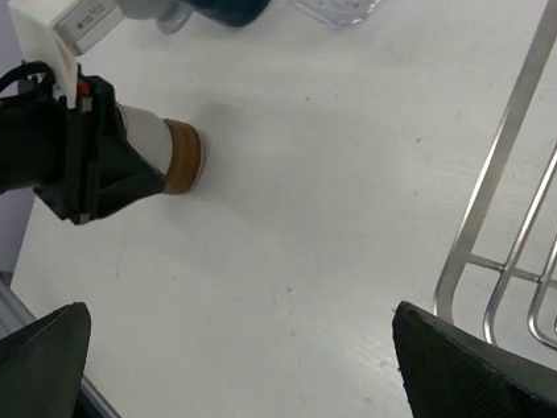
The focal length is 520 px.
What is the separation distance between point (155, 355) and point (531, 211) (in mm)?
331

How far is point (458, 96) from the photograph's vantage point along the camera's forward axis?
1.033 ft

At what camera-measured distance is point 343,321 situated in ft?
1.10

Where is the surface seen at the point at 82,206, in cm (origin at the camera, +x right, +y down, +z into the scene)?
(-13.3, -0.2, 34.5)

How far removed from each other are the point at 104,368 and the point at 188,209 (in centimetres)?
19.2

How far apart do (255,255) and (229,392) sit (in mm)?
107

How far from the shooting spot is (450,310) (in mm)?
291

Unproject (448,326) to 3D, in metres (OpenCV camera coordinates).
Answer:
(0.038, 0.027, 0.118)

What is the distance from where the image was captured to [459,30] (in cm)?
32.3

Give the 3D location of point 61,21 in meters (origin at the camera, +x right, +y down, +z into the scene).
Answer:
(-0.120, -0.103, 0.283)

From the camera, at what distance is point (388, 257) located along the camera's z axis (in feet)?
1.06

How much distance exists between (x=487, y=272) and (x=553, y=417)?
0.731 feet

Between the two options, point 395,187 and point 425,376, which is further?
point 395,187

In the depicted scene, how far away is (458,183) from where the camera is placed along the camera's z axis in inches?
11.95

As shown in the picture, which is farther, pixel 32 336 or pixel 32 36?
pixel 32 36

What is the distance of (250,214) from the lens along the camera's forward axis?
411mm

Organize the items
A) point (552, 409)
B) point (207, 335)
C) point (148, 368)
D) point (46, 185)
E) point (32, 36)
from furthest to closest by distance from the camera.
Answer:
point (148, 368), point (207, 335), point (46, 185), point (32, 36), point (552, 409)

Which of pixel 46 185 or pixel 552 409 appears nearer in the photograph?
pixel 552 409

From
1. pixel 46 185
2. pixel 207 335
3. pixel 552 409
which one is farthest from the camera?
pixel 207 335

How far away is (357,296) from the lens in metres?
0.33

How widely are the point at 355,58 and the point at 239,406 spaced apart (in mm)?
265

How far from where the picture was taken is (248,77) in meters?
0.45

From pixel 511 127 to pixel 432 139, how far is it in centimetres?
4.5
